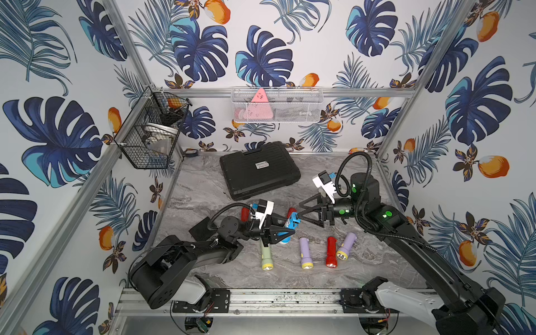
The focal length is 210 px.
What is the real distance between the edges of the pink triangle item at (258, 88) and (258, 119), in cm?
13.1
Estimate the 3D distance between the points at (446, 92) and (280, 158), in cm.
73.1
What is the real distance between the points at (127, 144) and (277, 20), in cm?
70.7
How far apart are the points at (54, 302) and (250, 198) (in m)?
0.71
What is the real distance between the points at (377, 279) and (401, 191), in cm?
57.4
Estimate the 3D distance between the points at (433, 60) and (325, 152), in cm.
63.5
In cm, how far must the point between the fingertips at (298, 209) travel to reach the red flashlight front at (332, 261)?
33.0
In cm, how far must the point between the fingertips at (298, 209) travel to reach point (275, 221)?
9.2
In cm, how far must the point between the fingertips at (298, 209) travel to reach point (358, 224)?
17.4
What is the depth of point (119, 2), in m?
0.71
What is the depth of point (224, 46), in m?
0.82
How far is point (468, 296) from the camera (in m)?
0.40
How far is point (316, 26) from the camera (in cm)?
76.6
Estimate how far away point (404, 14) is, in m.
0.74
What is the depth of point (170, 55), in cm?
84.3
